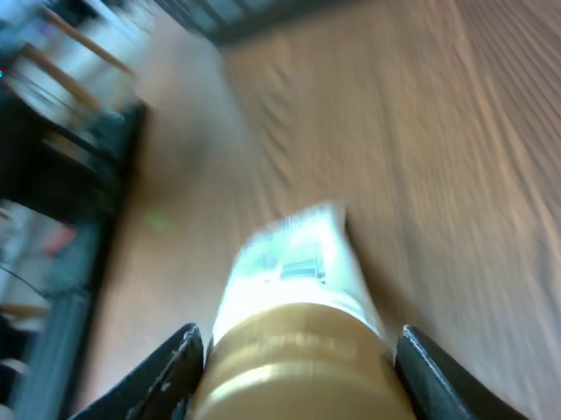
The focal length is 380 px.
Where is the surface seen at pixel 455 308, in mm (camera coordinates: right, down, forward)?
(97, 55, 205)

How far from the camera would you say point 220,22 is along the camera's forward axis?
1.371 ft

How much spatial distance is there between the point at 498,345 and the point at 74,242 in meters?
0.381

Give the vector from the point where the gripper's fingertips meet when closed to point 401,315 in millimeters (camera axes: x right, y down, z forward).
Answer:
(66, 28, 124)

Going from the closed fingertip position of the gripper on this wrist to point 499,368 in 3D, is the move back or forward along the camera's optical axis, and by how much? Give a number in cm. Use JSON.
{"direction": "forward", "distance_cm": 8.7}

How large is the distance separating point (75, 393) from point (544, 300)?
1.157 ft

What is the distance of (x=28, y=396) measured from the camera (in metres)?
0.333

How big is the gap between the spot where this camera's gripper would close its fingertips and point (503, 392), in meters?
0.143

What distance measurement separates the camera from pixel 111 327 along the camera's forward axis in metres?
0.343

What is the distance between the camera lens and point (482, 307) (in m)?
0.199

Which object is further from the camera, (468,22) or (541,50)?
(468,22)

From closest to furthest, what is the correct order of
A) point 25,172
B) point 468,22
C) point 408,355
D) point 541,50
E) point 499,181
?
1. point 408,355
2. point 499,181
3. point 541,50
4. point 468,22
5. point 25,172

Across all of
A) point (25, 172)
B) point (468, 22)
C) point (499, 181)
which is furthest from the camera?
point (25, 172)

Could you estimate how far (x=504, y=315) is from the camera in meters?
0.191

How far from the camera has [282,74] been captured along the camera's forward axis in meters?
0.389

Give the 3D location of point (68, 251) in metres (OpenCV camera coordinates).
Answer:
(-0.212, 0.042, 0.389)

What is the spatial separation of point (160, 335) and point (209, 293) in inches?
2.11

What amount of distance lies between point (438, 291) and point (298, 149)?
167mm

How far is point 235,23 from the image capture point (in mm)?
418

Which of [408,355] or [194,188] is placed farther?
[194,188]

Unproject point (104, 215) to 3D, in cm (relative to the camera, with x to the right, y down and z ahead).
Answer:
(-17.8, 0.5, 39.4)

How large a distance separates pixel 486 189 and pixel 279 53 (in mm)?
272

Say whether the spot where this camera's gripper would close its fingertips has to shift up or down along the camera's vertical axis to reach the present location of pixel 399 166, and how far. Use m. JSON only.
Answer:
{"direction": "up", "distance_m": 0.066}

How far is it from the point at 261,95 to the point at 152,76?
0.232 m

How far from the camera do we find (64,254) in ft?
1.281

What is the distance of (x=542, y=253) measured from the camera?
0.640ft

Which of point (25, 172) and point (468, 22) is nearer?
point (468, 22)
